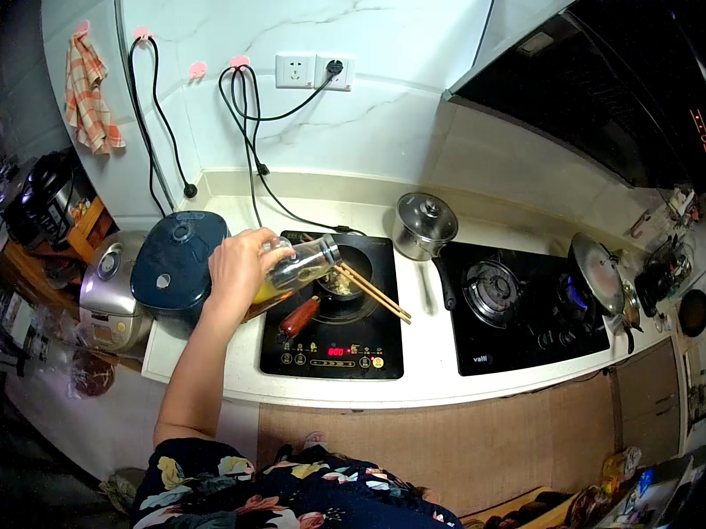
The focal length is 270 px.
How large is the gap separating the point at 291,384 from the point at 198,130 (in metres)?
0.662

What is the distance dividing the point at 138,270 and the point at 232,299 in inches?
10.42

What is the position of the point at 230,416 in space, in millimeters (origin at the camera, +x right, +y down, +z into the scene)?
(-547, 692, 999)

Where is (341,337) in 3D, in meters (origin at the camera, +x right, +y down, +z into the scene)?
(-0.023, 0.143, 0.520)

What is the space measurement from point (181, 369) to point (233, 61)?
61.0cm

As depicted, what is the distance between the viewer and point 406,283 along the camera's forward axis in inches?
25.94

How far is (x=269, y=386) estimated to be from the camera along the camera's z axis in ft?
1.587

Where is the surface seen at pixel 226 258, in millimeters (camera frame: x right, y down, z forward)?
(-159, -8, 314)

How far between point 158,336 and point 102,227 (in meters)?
0.397

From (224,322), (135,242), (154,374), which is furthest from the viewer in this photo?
(135,242)

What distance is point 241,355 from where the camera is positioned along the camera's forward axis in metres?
0.517

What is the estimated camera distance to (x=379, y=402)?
495 millimetres

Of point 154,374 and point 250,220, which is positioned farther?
point 250,220

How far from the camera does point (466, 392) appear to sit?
1.739ft

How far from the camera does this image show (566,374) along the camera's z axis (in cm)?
57.5

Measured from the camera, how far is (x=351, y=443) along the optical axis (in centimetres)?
104.0

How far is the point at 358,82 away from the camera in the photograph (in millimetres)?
516

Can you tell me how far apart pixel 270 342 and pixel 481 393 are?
493 mm

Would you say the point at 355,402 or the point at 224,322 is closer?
the point at 224,322

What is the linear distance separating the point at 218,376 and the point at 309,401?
0.808 feet

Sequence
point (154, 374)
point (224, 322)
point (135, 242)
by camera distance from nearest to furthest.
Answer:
point (224, 322) → point (154, 374) → point (135, 242)

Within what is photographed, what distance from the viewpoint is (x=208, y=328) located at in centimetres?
29.3

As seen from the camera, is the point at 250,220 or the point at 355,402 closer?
the point at 355,402
